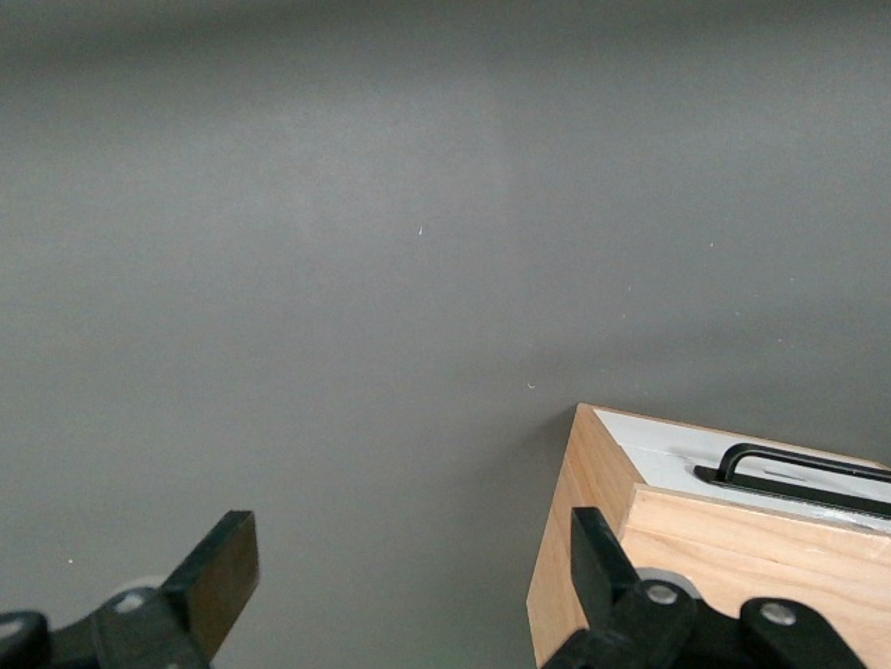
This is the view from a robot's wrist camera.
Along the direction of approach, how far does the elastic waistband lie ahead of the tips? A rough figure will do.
not in the image
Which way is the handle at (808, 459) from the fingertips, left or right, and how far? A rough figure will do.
right by 12 in
